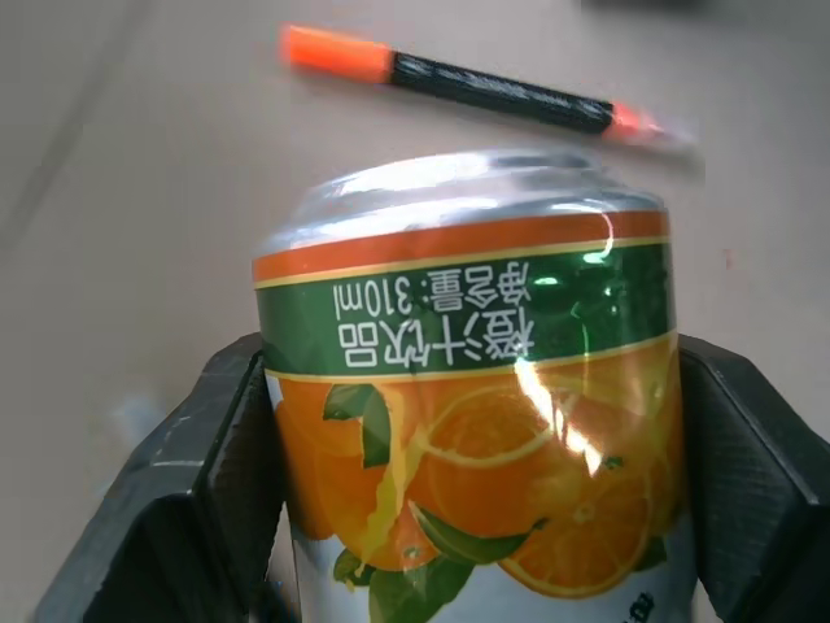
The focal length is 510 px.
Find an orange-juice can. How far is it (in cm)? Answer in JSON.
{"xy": [472, 391], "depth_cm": 6.0}
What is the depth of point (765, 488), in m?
0.061
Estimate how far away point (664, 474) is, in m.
0.065
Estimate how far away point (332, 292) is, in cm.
6.4
